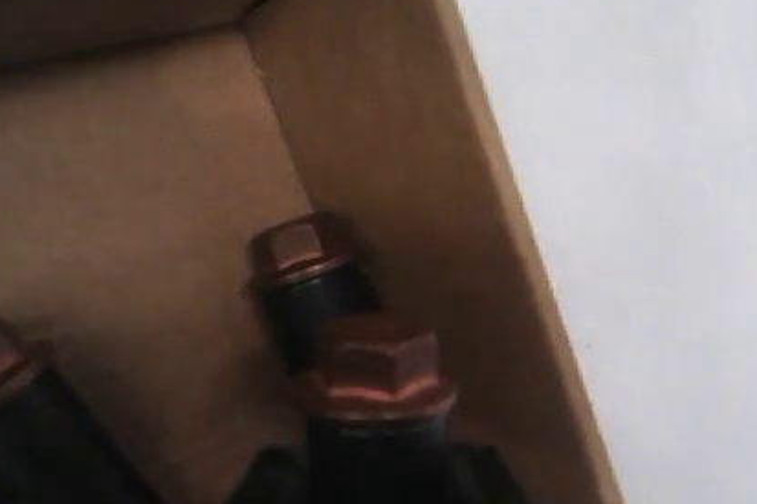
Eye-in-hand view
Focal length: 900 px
### Which has more distance from the camera: the copper-coloured hexagon-head bolt at (374,372) or the box?
box

### Teleop here, how wide is the copper-coloured hexagon-head bolt at (374,372) so I can set the jaws (cm)? Digits only.
1.5

